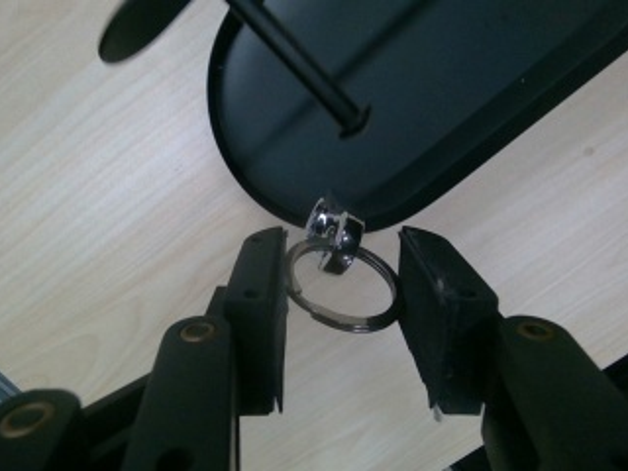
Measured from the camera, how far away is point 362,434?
1.051ft

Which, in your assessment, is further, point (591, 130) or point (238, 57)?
point (591, 130)

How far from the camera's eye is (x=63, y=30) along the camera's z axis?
23.3 cm

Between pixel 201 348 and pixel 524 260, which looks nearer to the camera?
pixel 201 348

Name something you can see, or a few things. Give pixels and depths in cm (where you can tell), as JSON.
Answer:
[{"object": "metal key ring", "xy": [334, 228]}, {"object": "tray", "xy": [475, 89], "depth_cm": 25.9}]

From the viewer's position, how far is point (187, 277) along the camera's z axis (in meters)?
0.278

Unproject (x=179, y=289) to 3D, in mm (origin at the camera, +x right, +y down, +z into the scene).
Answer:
(-89, 36, 281)

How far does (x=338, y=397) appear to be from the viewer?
0.311 m

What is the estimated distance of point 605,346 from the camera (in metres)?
0.313

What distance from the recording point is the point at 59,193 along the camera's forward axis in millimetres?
258

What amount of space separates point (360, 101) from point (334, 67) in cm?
2.4

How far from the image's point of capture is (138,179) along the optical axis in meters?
0.259

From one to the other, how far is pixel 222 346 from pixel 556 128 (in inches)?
10.85

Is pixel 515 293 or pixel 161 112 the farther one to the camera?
pixel 515 293

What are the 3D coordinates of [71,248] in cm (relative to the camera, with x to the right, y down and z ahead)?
(-15.6, 0.8, 26.8)

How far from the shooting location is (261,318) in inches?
2.89

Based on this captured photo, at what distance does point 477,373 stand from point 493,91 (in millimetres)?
228
